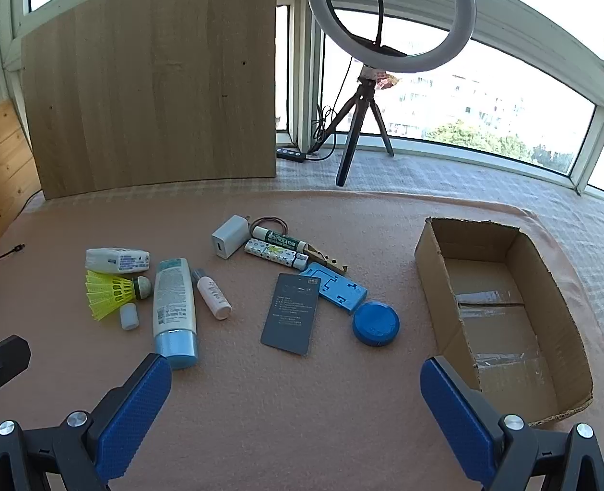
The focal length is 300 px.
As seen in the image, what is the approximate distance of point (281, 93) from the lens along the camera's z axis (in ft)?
1.87

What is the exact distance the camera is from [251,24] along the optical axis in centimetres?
37.5

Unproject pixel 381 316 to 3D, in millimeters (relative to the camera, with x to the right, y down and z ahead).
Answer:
(85, 74, 299)

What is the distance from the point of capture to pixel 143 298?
12.27 inches

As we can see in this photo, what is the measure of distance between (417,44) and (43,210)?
0.80m

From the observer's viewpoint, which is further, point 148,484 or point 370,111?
point 370,111

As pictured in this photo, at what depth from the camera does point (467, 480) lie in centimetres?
17.6

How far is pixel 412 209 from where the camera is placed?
468 millimetres

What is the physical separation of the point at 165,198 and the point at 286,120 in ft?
1.03

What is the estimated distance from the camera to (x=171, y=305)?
28.3 centimetres

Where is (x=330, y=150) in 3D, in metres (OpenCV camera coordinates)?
(0.062, -0.204, 0.614)

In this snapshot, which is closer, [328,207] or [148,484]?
[148,484]

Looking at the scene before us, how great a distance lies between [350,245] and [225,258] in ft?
0.55

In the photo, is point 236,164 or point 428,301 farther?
point 236,164

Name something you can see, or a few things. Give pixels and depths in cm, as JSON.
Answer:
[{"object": "lotion tube", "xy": [173, 307], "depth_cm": 28.1}, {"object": "box", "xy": [504, 317], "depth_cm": 30.7}, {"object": "desk", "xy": [293, 442], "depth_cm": 21.5}]

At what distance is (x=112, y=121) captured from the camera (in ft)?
1.44

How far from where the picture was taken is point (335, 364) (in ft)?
0.90

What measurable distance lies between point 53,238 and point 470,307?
2.221 feet
